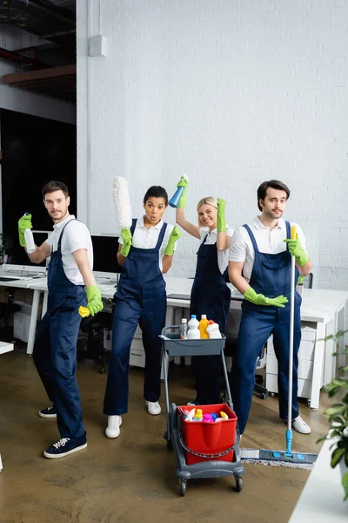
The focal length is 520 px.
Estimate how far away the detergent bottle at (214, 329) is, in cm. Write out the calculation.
Edges: (211, 319), (215, 339)
Physical span: about 11.2 cm
Apparent span = sqrt((215 - 211)^2 + (339 - 319)^2) = 20 px
Distance = focal length * physical span / apparent span = 520 * 11.2 / 20 = 291.2 cm
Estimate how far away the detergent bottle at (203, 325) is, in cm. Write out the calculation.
Edges: (203, 314), (203, 339)
Physical span: about 14.3 cm
Apparent span = 339 - 314 = 25 px
Distance = focal length * physical span / apparent span = 520 * 14.3 / 25 = 297.4 cm
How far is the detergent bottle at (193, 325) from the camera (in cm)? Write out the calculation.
Edges: (192, 314), (193, 339)
Physical span: about 14.0 cm
Apparent span = sqrt((193 - 192)^2 + (339 - 314)^2) = 25 px
Distance = focal length * physical span / apparent span = 520 * 14.0 / 25 = 291.2 cm
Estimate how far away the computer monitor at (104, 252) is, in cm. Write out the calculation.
Edges: (106, 236), (106, 272)
Physical span: about 34.7 cm
Apparent span = 272 - 236 = 36 px
Distance = focal length * physical span / apparent span = 520 * 34.7 / 36 = 501.2 cm
